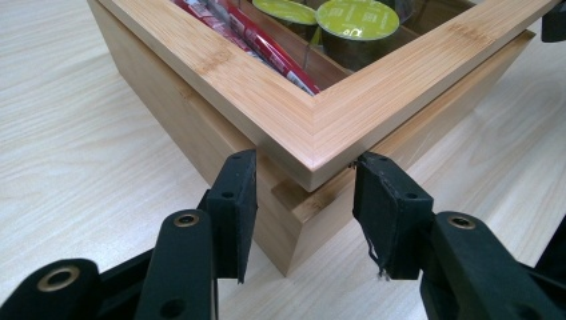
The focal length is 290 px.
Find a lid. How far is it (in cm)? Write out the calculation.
Position in the image: (362, 20)
Opposite edges: (317, 20), (398, 20)
Apparent size = 398 − 317 = 81 px
Actual size ≈ 5.2 cm
Depth = focal length × actual size ÷ apparent size = 290 × 5.2 ÷ 81 = 18.6 cm
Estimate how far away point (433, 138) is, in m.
0.193
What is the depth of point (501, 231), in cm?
19.2
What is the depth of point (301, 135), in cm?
8.7
